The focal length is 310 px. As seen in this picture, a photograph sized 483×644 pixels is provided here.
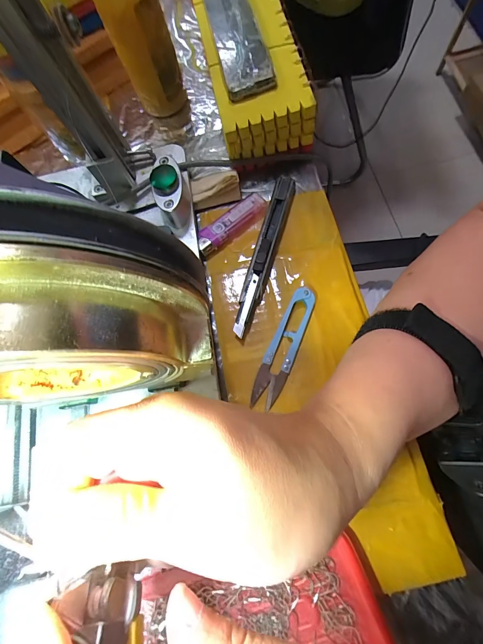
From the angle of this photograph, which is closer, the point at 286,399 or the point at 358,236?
the point at 286,399

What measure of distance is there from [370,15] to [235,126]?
2.606 ft

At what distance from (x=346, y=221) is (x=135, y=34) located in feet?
3.953

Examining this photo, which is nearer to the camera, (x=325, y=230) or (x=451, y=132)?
(x=325, y=230)

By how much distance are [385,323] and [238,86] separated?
240 mm

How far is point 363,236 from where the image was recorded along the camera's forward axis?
1370mm

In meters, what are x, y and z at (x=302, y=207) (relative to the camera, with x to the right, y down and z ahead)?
(0.059, -0.110, 0.299)

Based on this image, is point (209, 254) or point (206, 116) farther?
point (206, 116)

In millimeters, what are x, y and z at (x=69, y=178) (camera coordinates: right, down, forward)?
(-177, -148, 321)

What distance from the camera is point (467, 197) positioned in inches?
48.93

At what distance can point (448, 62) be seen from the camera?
1260 millimetres

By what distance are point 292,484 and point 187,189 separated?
10.52 inches

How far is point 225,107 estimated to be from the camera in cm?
28.0

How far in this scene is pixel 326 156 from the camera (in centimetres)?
110.4

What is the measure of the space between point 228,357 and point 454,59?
170.5cm

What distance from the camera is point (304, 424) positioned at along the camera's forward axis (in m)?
0.138

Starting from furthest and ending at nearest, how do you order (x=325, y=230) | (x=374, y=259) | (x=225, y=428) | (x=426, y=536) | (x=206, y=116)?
1. (x=374, y=259)
2. (x=206, y=116)
3. (x=325, y=230)
4. (x=426, y=536)
5. (x=225, y=428)

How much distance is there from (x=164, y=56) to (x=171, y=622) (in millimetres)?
417

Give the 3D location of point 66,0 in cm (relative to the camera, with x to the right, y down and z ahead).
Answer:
(-17.0, -31.3, 30.3)

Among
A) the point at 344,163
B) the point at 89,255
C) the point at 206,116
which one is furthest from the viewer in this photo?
the point at 344,163

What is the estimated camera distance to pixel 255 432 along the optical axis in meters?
0.120

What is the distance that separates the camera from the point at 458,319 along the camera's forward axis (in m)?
0.185

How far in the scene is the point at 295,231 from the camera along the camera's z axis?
0.289 meters
